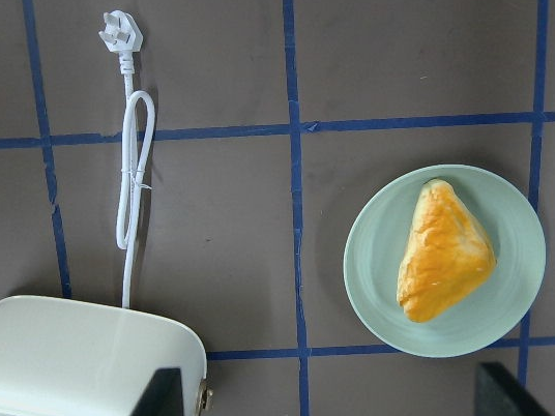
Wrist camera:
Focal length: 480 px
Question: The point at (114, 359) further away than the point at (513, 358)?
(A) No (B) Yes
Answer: A

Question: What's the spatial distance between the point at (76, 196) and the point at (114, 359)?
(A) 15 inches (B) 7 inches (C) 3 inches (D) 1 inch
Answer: B

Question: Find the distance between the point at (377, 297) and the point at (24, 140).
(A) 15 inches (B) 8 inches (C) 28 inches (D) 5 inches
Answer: A

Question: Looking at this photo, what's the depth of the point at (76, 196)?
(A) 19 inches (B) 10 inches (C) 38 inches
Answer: A

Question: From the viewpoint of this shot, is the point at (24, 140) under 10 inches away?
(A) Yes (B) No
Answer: B

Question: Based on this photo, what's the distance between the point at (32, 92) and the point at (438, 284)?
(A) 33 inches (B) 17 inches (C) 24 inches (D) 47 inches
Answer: B

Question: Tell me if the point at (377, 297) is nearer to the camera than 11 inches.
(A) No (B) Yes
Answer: A

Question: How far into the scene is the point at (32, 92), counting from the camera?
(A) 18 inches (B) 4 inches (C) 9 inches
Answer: A

